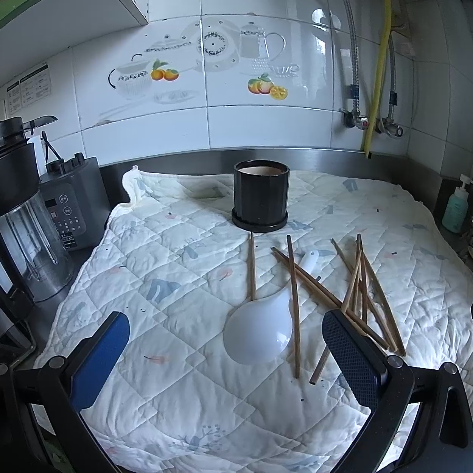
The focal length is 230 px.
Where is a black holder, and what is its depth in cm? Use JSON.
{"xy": [261, 195], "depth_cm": 38.7}
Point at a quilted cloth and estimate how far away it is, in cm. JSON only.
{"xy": [164, 269], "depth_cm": 34.6}
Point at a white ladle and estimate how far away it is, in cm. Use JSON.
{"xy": [259, 331], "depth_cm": 24.8}
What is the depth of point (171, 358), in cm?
22.6
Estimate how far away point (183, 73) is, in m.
0.419
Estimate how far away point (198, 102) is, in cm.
46.4
